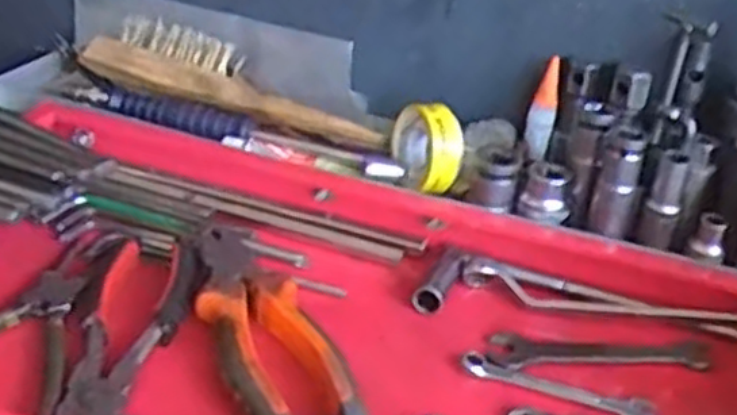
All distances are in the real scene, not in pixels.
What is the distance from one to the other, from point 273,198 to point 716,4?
0.944 ft

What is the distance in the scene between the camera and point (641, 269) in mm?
500

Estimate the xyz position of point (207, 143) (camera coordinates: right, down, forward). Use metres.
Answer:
(-0.100, -0.040, 0.560)

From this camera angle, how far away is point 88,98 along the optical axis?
59.3cm

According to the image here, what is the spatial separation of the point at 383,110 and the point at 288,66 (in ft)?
0.233

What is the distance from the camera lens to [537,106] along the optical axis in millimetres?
551

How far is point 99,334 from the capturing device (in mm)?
431

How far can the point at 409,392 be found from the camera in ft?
1.429

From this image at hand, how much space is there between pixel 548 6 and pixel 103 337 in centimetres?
32.0

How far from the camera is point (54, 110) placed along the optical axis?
1.867 ft

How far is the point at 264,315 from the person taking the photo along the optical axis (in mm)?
455

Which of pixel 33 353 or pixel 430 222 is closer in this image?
pixel 33 353

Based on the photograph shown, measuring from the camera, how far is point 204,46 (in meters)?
0.598

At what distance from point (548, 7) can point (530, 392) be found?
0.241 m

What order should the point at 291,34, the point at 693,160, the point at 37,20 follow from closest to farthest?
the point at 693,160 < the point at 291,34 < the point at 37,20

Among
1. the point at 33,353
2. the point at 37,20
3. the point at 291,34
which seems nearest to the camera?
the point at 33,353

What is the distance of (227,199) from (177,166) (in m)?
0.039

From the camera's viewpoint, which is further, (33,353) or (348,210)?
(348,210)

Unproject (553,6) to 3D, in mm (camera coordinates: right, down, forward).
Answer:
(114, -124, 541)

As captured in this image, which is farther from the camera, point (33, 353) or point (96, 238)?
point (96, 238)

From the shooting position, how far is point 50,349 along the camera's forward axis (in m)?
0.434

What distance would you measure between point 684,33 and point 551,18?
3.70 inches

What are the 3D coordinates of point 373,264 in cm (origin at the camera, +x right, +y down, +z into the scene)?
(0.3, 3.3, 52.3)
